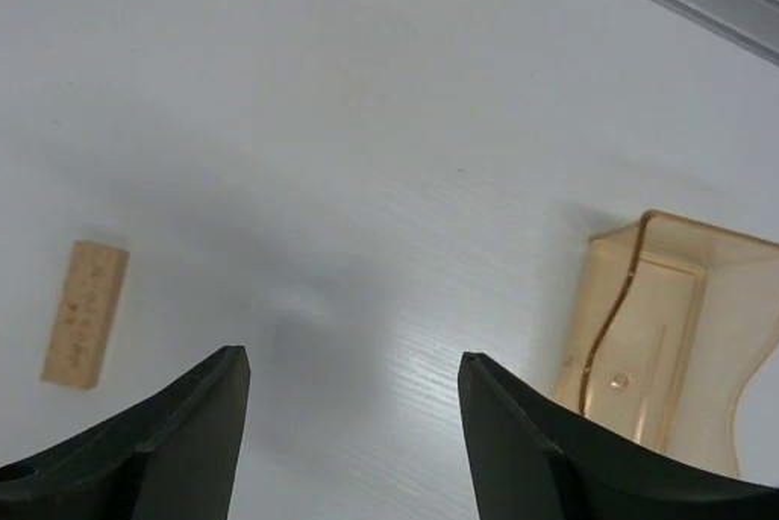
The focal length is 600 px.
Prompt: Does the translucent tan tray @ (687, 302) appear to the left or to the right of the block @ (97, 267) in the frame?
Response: right

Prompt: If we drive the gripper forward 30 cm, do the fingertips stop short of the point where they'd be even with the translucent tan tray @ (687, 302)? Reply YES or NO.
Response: NO

